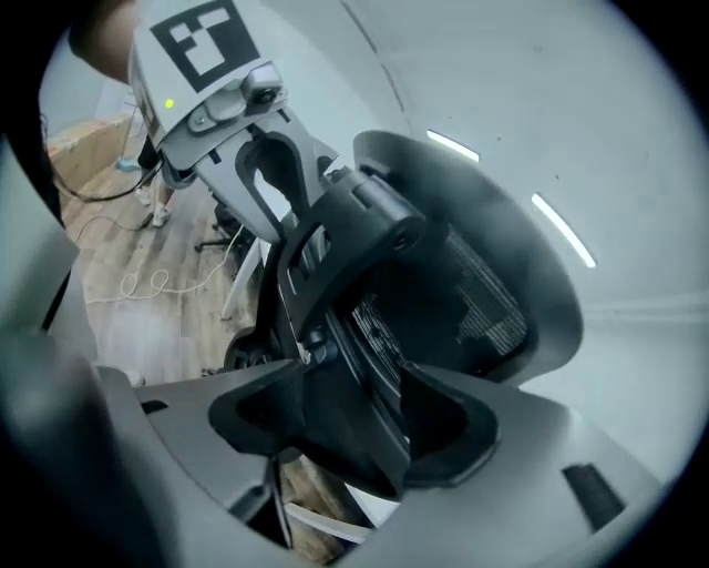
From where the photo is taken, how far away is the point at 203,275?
1.011 meters

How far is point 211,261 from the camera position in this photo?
1.139 metres

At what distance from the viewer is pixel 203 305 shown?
0.894 meters
